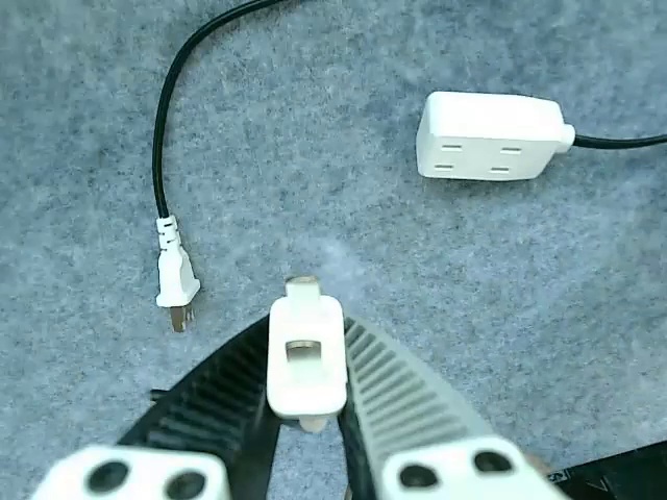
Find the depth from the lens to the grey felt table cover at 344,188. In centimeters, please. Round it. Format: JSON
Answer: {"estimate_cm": 20}
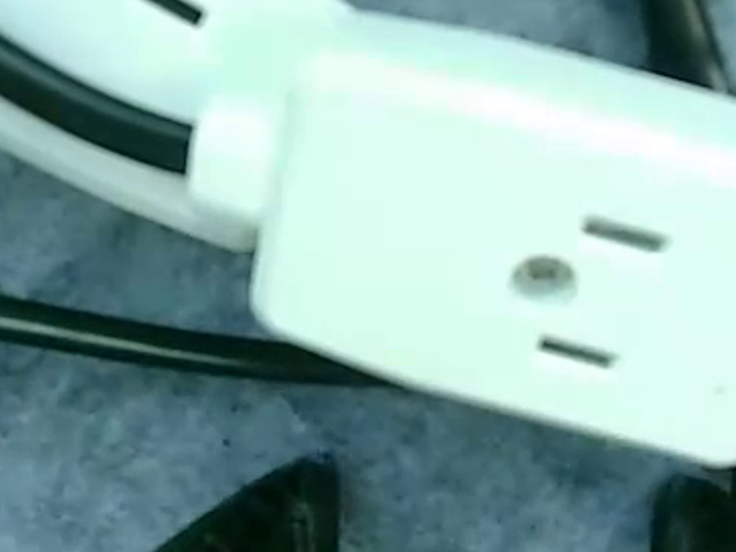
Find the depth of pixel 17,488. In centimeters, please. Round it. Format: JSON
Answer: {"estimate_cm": 15}
